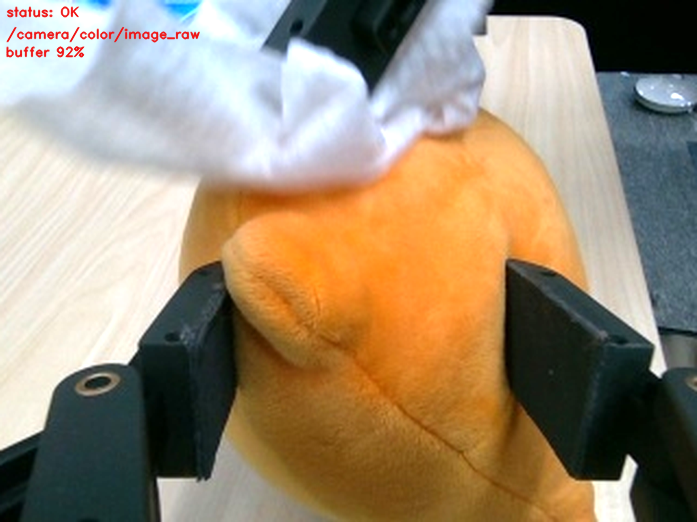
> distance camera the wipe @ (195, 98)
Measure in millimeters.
76 mm
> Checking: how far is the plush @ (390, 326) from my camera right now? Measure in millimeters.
76 mm
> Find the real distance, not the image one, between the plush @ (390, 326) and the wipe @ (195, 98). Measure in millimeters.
49 mm
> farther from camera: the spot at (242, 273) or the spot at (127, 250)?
The spot at (127, 250)
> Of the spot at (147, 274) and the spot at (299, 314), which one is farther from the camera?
The spot at (147, 274)
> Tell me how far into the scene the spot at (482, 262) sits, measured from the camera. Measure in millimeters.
83 mm
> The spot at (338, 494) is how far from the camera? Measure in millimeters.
81 mm
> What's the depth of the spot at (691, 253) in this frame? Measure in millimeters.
1049 mm
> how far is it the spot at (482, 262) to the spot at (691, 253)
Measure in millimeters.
1206 mm
